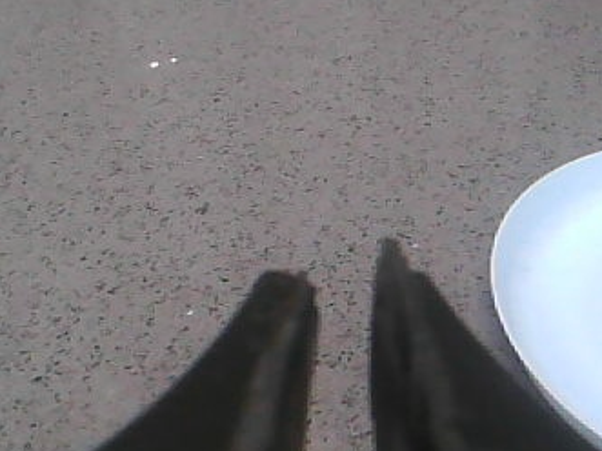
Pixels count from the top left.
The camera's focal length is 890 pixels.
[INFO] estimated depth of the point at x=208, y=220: 0.40 meters.
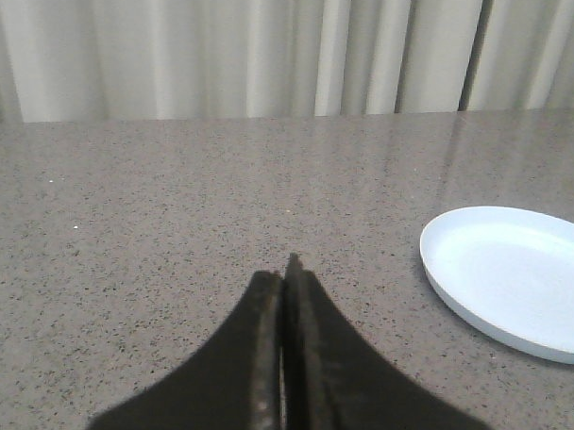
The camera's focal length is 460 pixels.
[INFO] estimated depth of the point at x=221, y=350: 0.08 meters.
